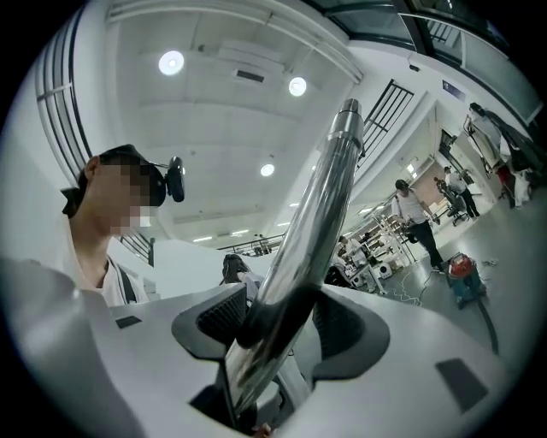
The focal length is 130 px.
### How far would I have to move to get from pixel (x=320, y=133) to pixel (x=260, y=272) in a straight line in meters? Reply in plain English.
The real-world distance between pixel (x=320, y=133) and pixel (x=260, y=272) is approximately 5.57 m.

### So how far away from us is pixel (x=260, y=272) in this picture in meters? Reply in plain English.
The distance between the lens and pixel (x=260, y=272) is 4.27 m.

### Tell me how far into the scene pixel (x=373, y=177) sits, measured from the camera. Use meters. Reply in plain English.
Pixel (x=373, y=177) has a depth from the camera of 2.94 m.

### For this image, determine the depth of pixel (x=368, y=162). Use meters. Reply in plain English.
The distance from the camera to pixel (x=368, y=162) is 2.90 m.

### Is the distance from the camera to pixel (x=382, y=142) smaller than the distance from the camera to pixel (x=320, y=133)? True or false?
true

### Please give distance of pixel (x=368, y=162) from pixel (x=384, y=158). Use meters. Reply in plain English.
Measured point to point, pixel (x=368, y=162) and pixel (x=384, y=158) are 0.43 m apart.

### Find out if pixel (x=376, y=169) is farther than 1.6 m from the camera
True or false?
true

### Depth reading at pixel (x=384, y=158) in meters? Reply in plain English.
The camera is separated from pixel (x=384, y=158) by 2.56 m.

